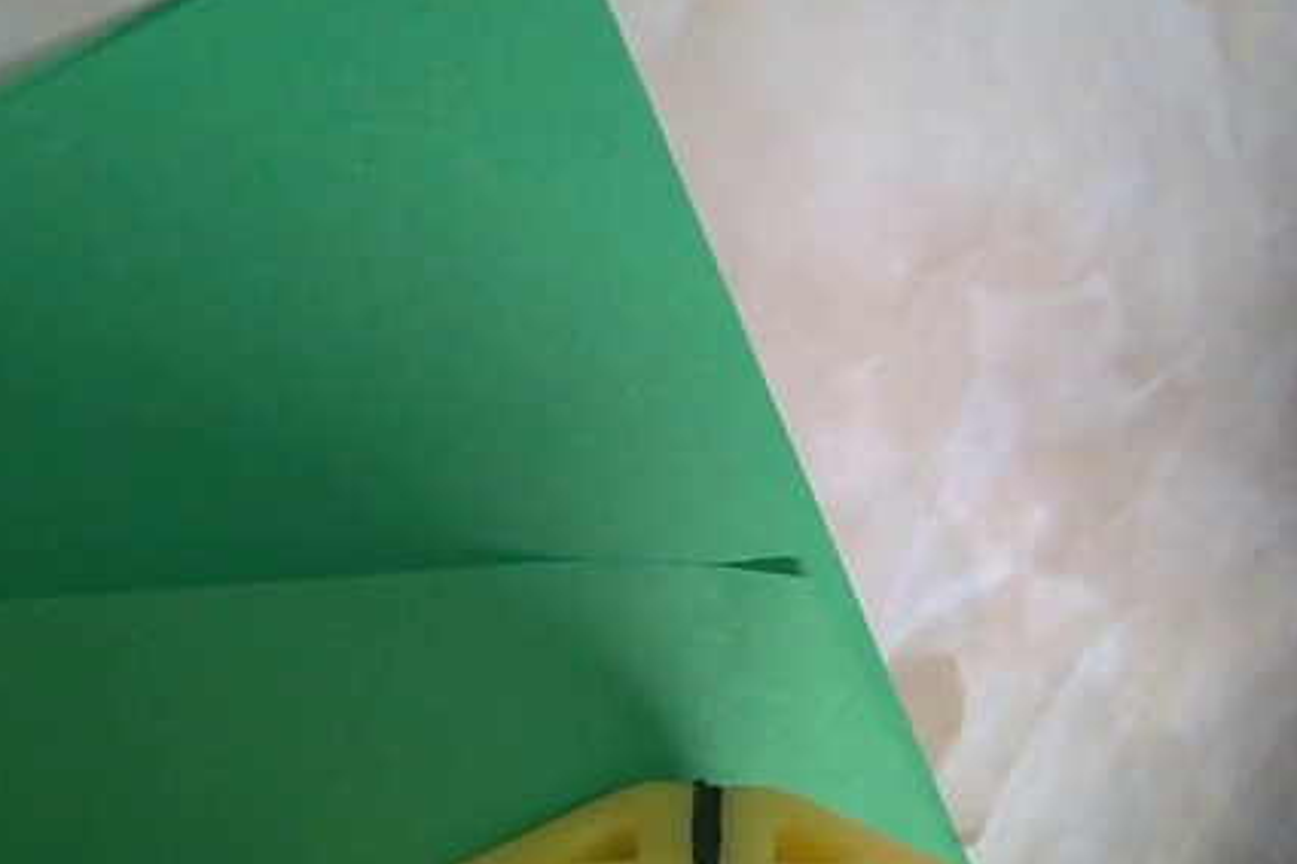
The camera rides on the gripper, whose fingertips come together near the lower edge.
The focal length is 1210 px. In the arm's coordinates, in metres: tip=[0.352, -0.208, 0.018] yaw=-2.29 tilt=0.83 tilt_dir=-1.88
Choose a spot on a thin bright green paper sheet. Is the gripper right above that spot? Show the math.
Thin bright green paper sheet: at (321, 279)
Where the gripper would land: (675, 835)
Error right in the picture ≈ -0.029 m
Error up in the picture ≈ 0.045 m
Picture right, in the arm's axes = (cos(yaw), sin(yaw)) = (cos(-2.29), sin(-2.29)) = (-0.659, -0.752)
Picture up, in the arm's axes = (-sin(yaw), cos(yaw)) = (0.752, -0.659)
Move = error right × picture right + error up × picture up = -0.029 × (-0.659, -0.752) + 0.045 × (0.752, -0.659) = (0.053, -0.008) m
New position = tip + move = (0.352, -0.208) + (0.053, -0.008) = (0.405, -0.216) m
Length of the move = √(0.053² + (-0.008)²) = 0.054 m
Lined up (within 0.02 m)? 0.054 ≥ 0.02, so no
